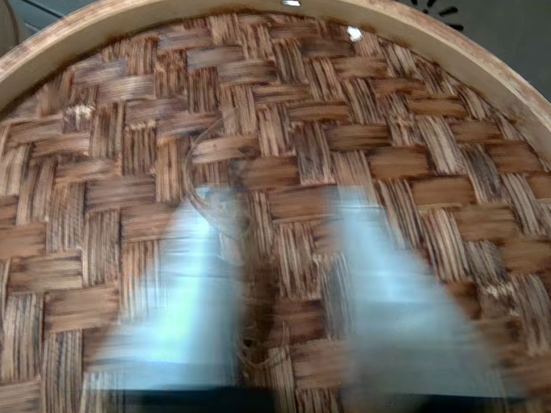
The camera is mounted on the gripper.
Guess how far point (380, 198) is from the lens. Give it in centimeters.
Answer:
Point (380, 198) sits about 14.3 centimeters away.
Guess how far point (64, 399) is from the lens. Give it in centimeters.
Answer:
Point (64, 399) sits about 11.7 centimeters away.
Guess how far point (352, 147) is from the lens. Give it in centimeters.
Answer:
Point (352, 147) sits about 15.0 centimeters away.
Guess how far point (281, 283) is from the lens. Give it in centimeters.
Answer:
Point (281, 283) sits about 13.0 centimeters away.
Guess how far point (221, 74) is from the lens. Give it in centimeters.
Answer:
Point (221, 74) sits about 16.1 centimeters away.
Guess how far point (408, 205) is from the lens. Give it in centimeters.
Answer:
Point (408, 205) sits about 14.3 centimeters away.
